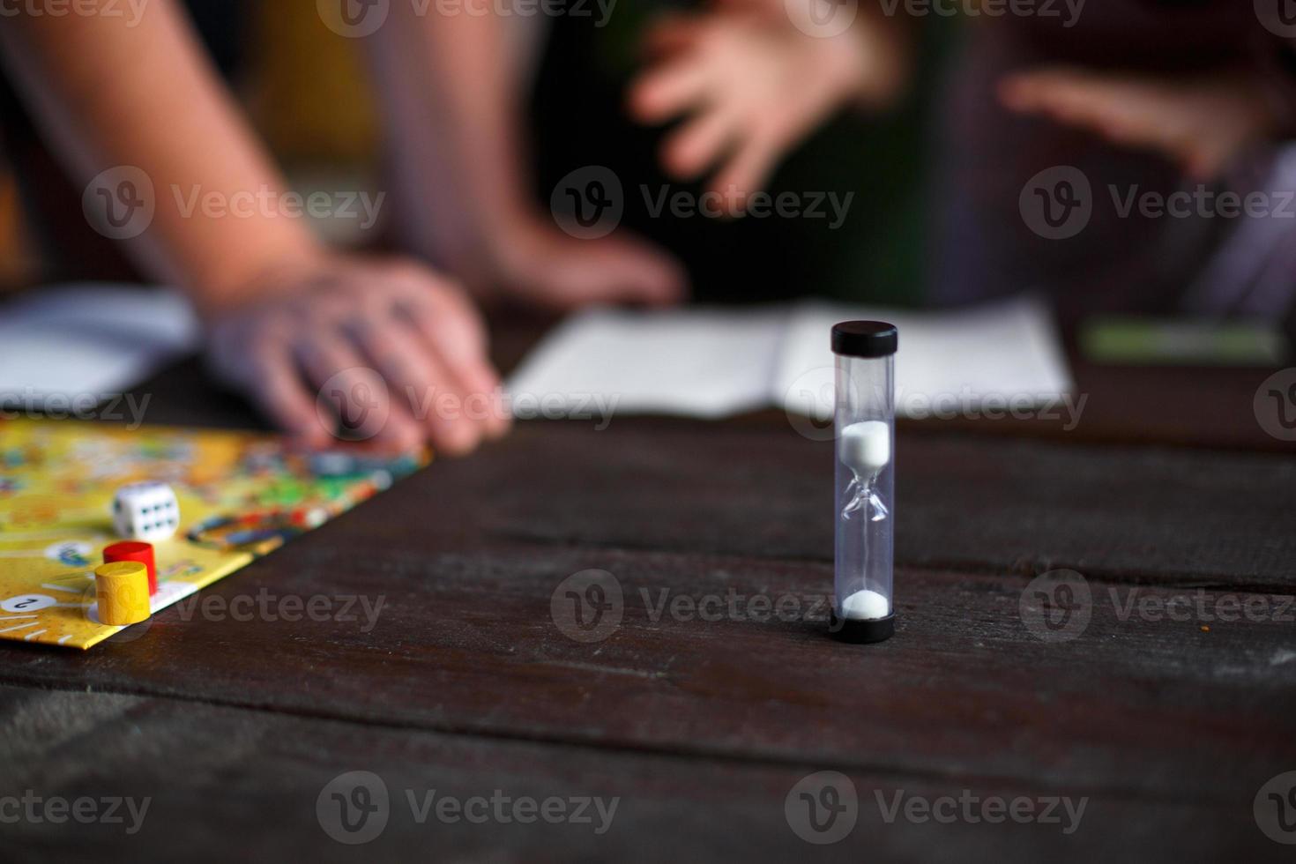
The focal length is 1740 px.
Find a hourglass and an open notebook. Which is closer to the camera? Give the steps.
Hourglass: at (865, 480), depth ≈ 53.3 cm
Open notebook: at (788, 359), depth ≈ 76.0 cm
Compare the depths: 53.3 < 76.0
Closer to the camera: hourglass
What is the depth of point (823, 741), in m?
0.48
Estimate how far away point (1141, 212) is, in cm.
100.1
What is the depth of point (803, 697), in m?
0.50
